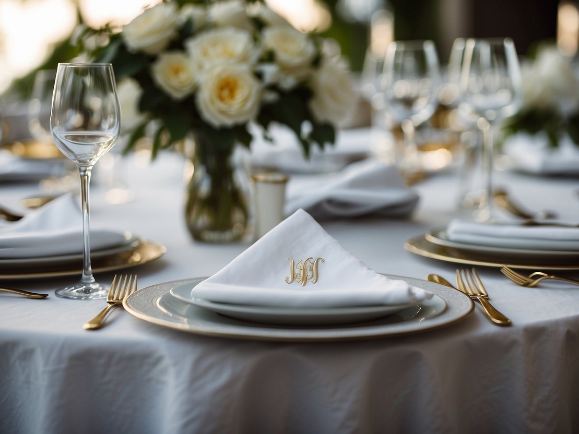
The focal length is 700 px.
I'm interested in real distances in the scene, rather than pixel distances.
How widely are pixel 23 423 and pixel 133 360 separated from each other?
6.8 inches

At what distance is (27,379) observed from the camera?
31.5 inches

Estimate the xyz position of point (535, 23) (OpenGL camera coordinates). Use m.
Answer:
(3.26, 2.56, -9.29)

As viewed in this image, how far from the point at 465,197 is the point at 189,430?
120cm

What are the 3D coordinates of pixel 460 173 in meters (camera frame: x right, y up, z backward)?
(0.45, 0.11, -1.84)

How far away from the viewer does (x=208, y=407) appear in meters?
0.73

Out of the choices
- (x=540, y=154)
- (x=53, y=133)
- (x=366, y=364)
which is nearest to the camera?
(x=366, y=364)

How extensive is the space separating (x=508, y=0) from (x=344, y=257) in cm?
908

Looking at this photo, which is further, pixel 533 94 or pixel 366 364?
pixel 533 94

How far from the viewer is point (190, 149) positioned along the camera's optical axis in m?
1.41

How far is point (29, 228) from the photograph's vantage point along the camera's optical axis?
1174 millimetres

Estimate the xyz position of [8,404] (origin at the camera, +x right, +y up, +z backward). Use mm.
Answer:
(-330, -221, -821)

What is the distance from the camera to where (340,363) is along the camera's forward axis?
2.40 feet

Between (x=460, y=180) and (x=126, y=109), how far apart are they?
0.91 meters

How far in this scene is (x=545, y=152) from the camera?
2.38 metres

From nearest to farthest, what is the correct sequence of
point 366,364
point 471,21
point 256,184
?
point 366,364, point 256,184, point 471,21

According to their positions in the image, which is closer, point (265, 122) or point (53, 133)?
point (53, 133)

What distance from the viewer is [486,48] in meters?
1.47

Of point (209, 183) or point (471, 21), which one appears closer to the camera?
point (209, 183)

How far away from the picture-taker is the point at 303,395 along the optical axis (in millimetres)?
750

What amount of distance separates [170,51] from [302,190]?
0.42 meters

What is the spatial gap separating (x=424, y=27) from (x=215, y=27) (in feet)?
25.8

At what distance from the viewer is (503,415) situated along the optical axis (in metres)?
0.82
